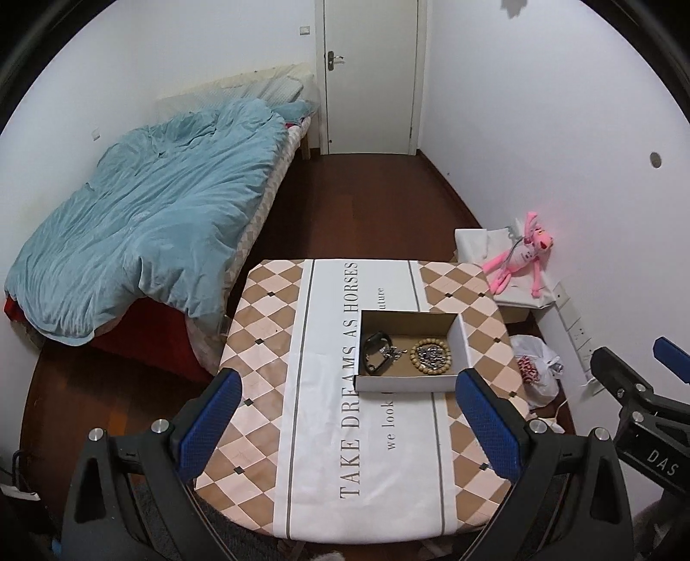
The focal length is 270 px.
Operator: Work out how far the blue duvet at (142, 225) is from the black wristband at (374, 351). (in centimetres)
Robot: 58.5 centimetres
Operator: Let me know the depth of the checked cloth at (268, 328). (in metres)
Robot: 0.497 metres
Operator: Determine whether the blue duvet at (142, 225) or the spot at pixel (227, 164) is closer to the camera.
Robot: the blue duvet at (142, 225)
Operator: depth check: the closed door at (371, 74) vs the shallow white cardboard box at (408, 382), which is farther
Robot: the closed door
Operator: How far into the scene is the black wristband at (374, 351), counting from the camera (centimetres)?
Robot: 46.3 centimetres
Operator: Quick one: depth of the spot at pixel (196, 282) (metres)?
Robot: 0.468 metres
